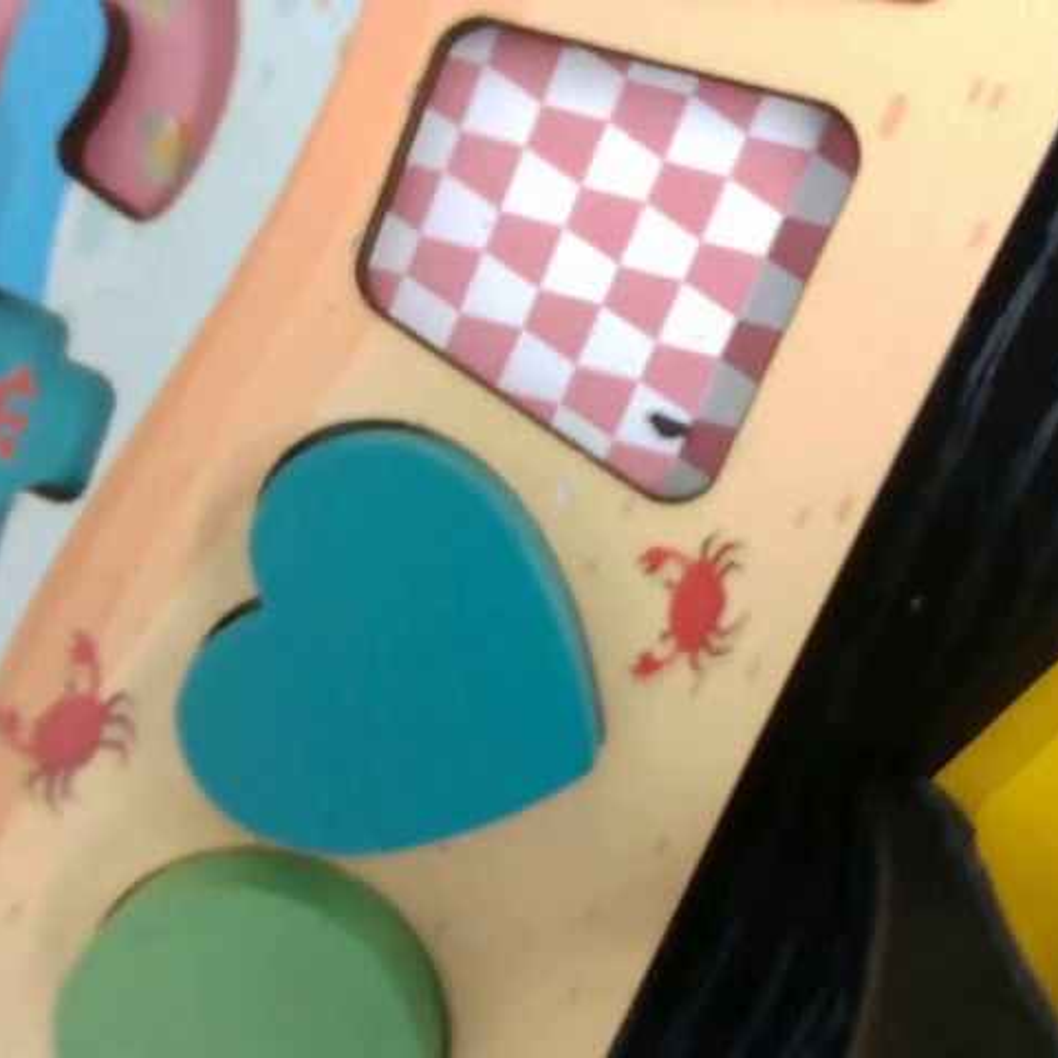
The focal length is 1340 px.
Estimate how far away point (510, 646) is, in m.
0.109
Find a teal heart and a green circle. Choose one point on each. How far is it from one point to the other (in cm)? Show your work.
Teal heart: pixel (400, 695), depth ≈ 11.0 cm
Green circle: pixel (247, 953), depth ≈ 11.4 cm
Offset in the image plane ≈ 2.6 cm
Depth offset = 11.4 − 11.0 = 0.4 cm
Total distance = √(offset in the image plane² + depth offset²) = √(2.6² + 0.4²) = 2.6 cm
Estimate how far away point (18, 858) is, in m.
0.117
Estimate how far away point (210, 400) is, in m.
0.112
